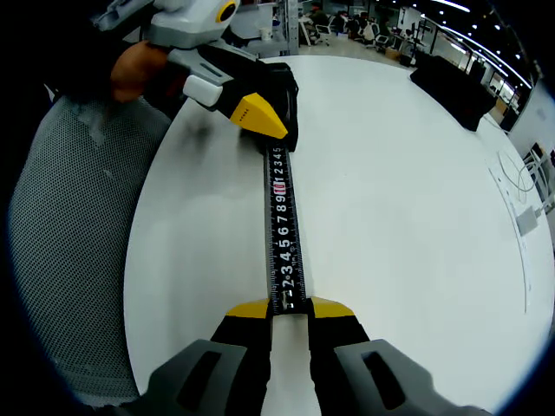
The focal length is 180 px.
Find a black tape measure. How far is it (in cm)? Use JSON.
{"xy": [288, 290], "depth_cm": 11.6}
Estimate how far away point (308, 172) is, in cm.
17.6
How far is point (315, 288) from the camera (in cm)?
12.8
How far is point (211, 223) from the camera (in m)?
0.158
